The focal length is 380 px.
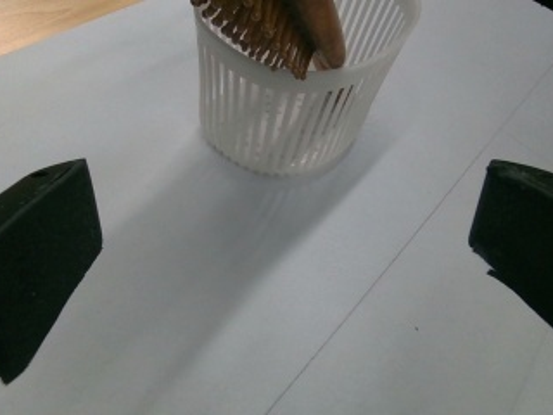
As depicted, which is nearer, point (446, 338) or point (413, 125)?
point (446, 338)

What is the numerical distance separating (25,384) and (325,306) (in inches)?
5.99

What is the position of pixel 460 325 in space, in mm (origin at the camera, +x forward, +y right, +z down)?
(220, 106, 68)

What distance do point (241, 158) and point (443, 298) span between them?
0.492 ft

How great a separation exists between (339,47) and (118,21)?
23.6 centimetres

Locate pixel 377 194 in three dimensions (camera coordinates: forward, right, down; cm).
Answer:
(26.0, 6.9, -0.9)

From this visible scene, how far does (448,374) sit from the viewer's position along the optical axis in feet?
0.671

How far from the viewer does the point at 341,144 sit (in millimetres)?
245

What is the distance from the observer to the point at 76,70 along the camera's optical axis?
0.892 ft

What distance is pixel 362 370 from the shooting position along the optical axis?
0.197m

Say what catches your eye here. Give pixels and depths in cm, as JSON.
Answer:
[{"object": "white desk", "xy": [258, 303], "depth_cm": 20.6}, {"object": "basket", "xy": [284, 111], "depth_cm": 19.3}, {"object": "bristles", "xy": [258, 30], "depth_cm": 14.1}]

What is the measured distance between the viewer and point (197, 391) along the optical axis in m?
0.178

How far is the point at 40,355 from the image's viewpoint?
17.3cm

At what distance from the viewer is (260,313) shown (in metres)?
0.203

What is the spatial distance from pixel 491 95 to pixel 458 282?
0.197 m

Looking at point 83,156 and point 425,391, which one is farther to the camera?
point 83,156

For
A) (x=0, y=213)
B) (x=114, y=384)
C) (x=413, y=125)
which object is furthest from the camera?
(x=413, y=125)

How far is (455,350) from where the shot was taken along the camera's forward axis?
0.697 ft
